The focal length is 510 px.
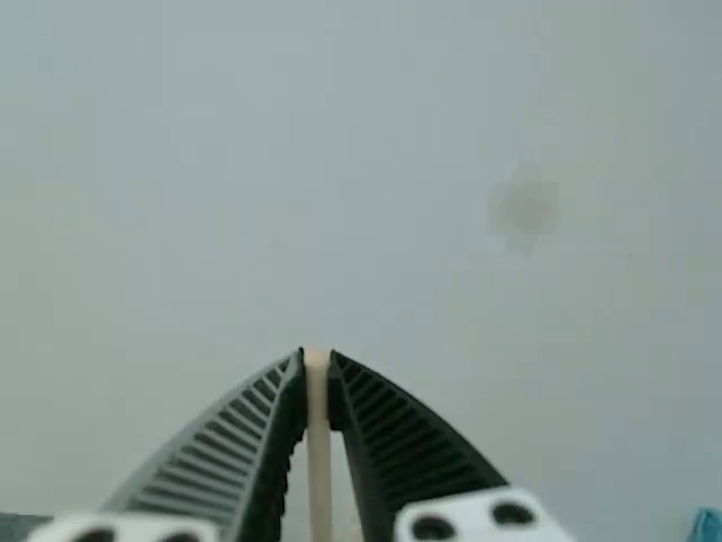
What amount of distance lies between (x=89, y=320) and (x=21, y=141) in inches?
5.48

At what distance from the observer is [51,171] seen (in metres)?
0.369

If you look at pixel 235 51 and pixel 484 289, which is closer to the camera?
pixel 235 51

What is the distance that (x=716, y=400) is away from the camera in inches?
19.91

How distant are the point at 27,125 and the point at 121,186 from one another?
72mm

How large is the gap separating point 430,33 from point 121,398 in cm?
37.7

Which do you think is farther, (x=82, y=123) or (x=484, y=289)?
(x=484, y=289)

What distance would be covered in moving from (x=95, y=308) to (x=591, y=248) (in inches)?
16.22

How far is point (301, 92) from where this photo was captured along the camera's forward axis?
14.61 inches

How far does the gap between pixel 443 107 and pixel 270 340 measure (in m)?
0.233

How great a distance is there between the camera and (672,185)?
42.8cm

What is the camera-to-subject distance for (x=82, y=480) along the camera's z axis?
1.453ft

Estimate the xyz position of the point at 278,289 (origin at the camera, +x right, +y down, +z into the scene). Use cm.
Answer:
(-6.6, 1.2, 41.6)

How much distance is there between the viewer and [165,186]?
382mm

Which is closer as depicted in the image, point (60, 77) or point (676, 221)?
point (60, 77)

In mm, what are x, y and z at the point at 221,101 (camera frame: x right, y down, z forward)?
(-99, -125, 367)

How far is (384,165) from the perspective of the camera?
15.55 inches

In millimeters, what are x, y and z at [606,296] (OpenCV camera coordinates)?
(221, 19, 457)

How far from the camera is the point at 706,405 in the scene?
1.663 feet

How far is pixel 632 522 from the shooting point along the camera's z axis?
0.543 m

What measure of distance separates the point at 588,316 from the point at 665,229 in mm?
98
